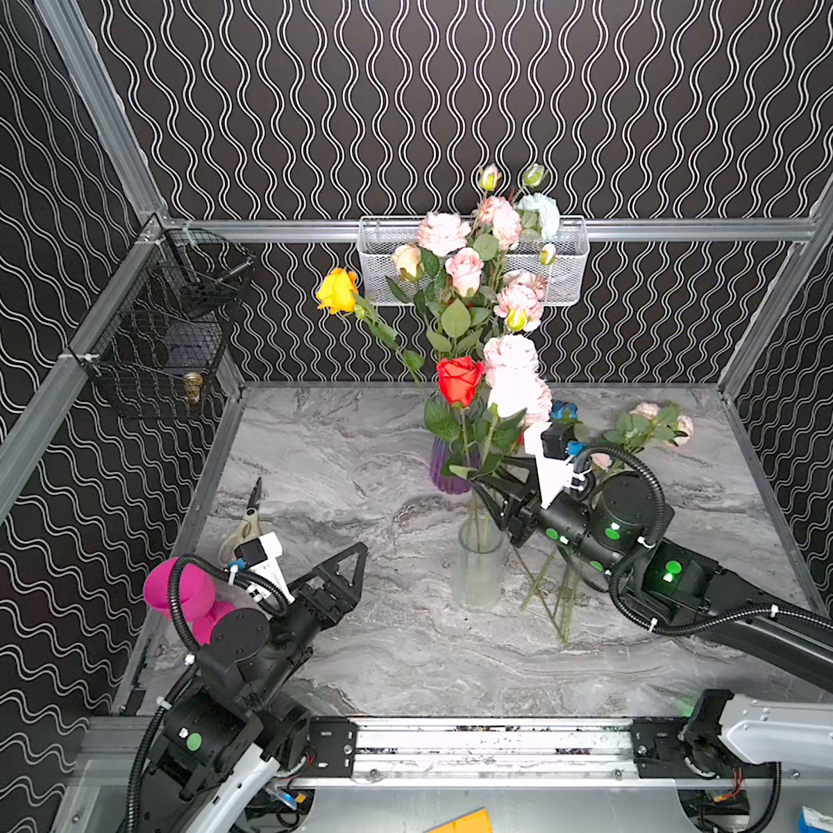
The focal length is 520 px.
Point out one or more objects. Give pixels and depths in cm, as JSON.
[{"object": "cream rose stem", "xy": [407, 259], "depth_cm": 81.0}, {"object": "yellow rose stem", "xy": [337, 287], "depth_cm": 77.7}, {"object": "brass padlock", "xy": [192, 380], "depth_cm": 83.0}]
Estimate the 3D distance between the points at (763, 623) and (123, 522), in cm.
91.8
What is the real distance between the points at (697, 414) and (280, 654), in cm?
100.3
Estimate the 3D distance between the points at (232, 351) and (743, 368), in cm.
116.7
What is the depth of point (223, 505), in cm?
101.9
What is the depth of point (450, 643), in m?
0.859
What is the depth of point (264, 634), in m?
0.520
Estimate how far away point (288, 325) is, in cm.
114.2
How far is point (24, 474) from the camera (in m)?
0.613
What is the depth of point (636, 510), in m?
0.494
